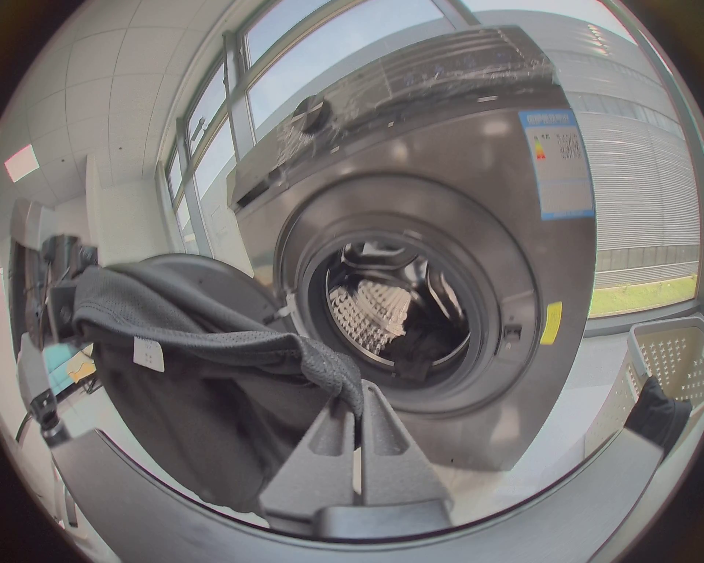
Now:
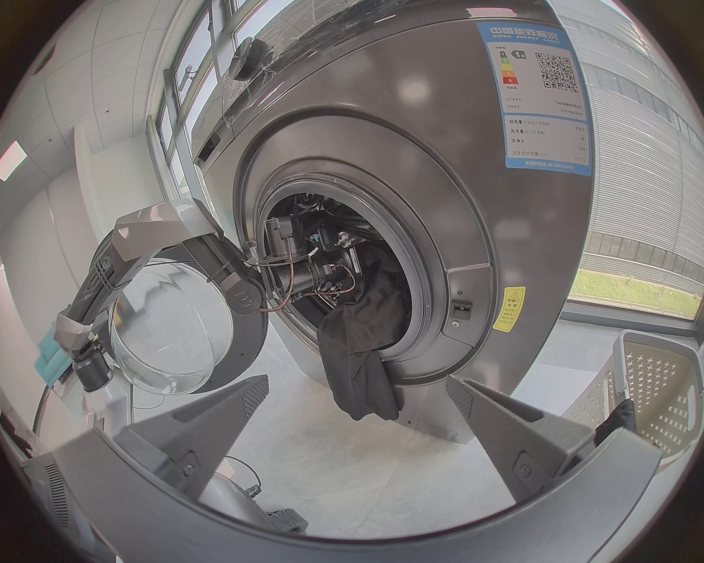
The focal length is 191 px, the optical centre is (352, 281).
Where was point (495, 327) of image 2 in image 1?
[542, 341]
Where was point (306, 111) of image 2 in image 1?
[377, 171]
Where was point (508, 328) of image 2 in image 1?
[552, 339]
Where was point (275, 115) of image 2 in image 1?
[342, 170]
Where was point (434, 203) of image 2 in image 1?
[489, 248]
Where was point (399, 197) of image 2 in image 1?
[460, 245]
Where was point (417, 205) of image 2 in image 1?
[475, 250]
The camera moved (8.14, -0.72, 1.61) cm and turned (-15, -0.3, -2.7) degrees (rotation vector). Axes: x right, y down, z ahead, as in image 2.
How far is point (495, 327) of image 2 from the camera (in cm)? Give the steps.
Same point in image 1: (542, 341)
Lens distortion: too large to triangulate
Depth ≈ 16.3 cm
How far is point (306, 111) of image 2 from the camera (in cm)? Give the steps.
Same point in image 1: (377, 171)
Lens distortion: too large to triangulate
Depth ≈ 14.6 cm
